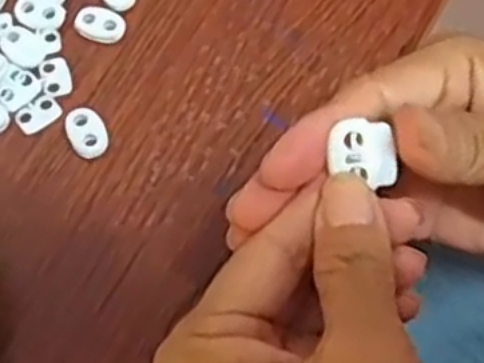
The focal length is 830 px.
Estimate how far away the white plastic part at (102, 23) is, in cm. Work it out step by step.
Opposite edges: (73, 25), (126, 25)
Real span ≈ 2.3 cm
Span in pixels = 126 - 73 = 53 px
Distance = focal length × real span / span in pixels = 830 × 2.3 / 53 = 36.0 cm
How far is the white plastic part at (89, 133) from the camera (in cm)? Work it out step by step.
Opposite edges: (86, 107), (86, 160)
Real span ≈ 2.2 cm
Span in pixels = 160 - 107 = 53 px
Distance = focal length × real span / span in pixels = 830 × 2.2 / 53 = 34.5 cm
